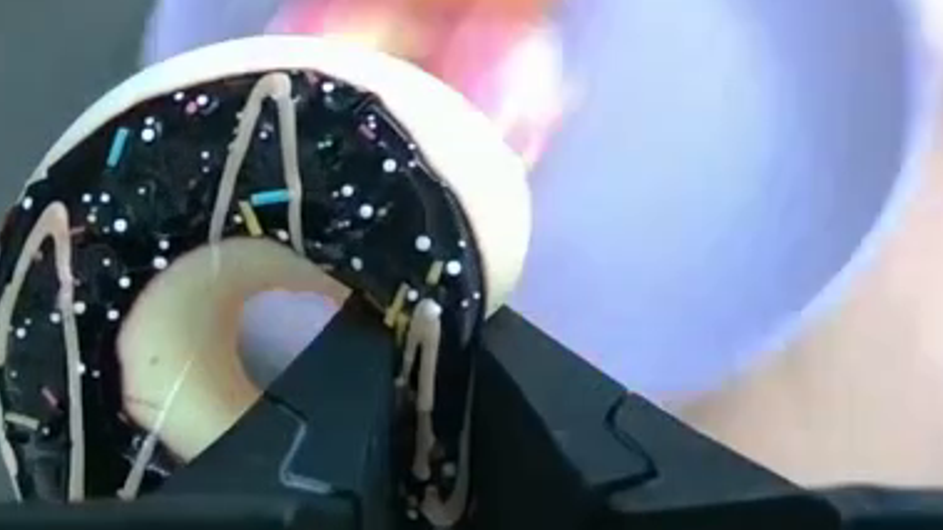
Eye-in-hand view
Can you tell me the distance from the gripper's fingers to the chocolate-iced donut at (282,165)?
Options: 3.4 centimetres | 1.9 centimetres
3.4 centimetres

